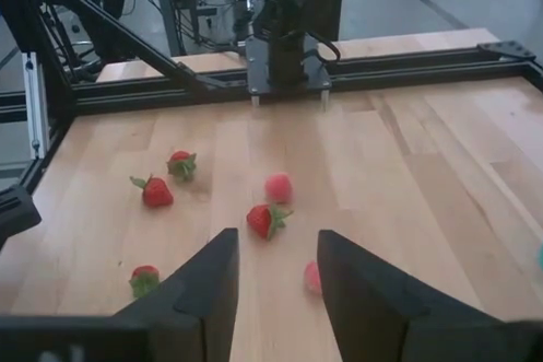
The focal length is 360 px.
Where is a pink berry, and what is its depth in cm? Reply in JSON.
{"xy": [278, 186], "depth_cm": 39.2}
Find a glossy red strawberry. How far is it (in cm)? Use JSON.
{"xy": [183, 160], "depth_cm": 42.8}
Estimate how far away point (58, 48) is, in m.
0.558
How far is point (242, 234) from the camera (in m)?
0.374
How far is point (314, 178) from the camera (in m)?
0.425
